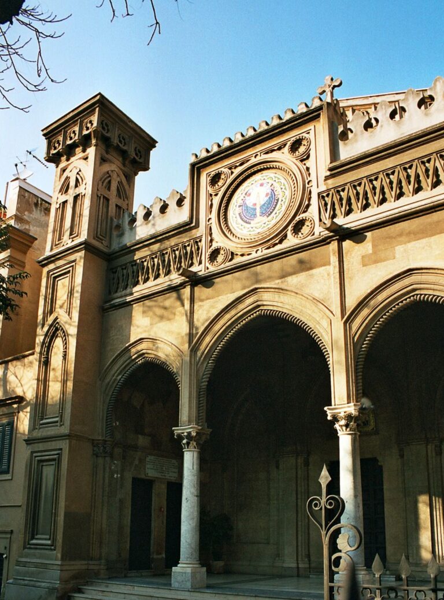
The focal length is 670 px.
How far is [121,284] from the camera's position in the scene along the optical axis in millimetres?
14453

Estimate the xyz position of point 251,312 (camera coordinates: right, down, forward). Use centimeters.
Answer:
(52, 22, 1192)

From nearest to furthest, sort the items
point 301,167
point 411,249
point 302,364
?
point 411,249 < point 301,167 < point 302,364

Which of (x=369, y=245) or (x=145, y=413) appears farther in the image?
(x=145, y=413)

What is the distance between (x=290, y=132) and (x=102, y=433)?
7.01 m

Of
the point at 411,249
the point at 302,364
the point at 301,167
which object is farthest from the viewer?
the point at 302,364

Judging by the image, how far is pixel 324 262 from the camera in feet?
36.4

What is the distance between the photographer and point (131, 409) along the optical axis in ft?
47.2

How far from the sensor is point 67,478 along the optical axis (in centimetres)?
1284

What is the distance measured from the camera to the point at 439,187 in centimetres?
1009

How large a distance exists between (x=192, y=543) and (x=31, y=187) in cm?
1326

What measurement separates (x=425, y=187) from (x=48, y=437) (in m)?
8.58

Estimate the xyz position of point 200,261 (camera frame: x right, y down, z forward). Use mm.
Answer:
(-422, -753, 13047)

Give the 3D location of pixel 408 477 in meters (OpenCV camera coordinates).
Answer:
(3.43, 3.26, 12.35)

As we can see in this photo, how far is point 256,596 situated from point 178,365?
14.2 ft

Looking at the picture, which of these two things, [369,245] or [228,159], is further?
[228,159]

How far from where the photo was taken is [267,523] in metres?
14.2

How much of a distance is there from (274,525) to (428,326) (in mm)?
5225

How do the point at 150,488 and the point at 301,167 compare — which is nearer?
the point at 301,167

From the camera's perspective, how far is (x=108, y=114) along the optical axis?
617 inches

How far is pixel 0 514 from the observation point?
590 inches

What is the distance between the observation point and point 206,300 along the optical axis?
12.6m

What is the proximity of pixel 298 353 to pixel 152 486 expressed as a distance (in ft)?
14.0
